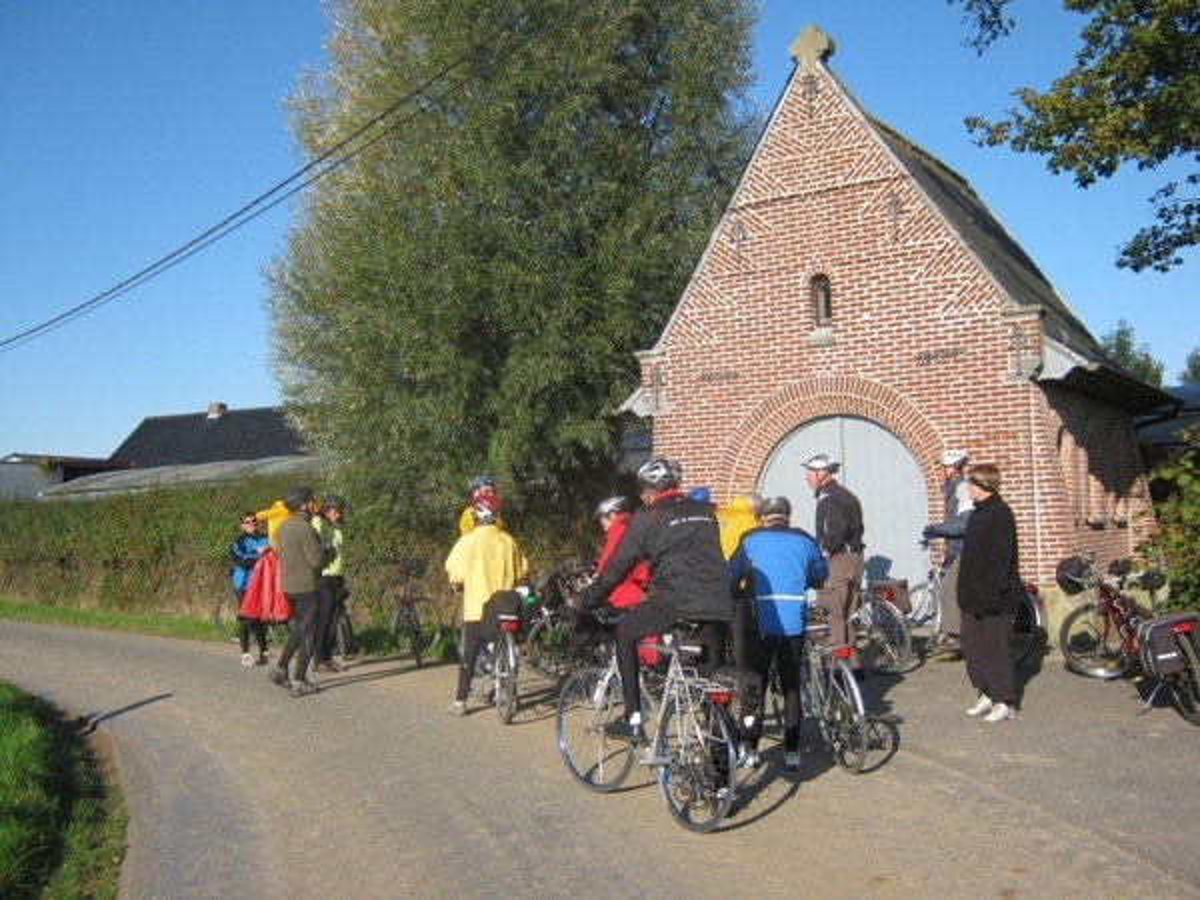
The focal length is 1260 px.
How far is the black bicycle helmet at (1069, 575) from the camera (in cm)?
1101.6
